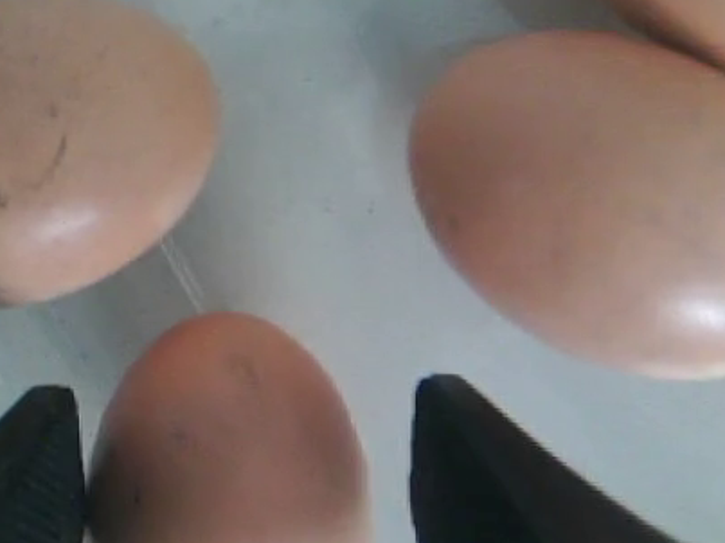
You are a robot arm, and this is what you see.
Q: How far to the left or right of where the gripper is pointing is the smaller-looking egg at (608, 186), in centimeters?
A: Right by 4.4 cm
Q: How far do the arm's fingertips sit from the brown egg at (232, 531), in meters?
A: About 0.013 m
